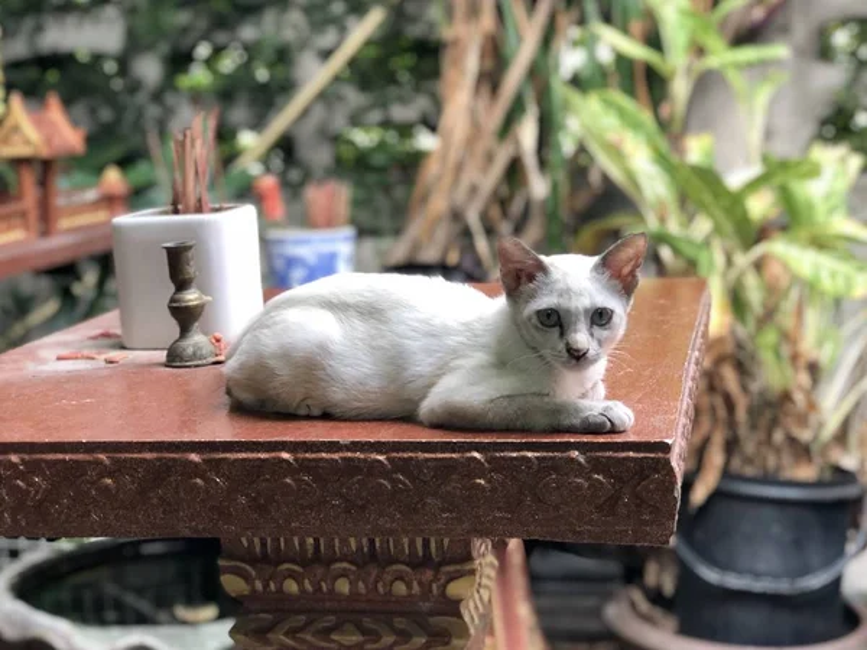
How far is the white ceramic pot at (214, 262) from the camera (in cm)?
151.2
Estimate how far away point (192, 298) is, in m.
1.41
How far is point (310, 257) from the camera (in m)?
2.79
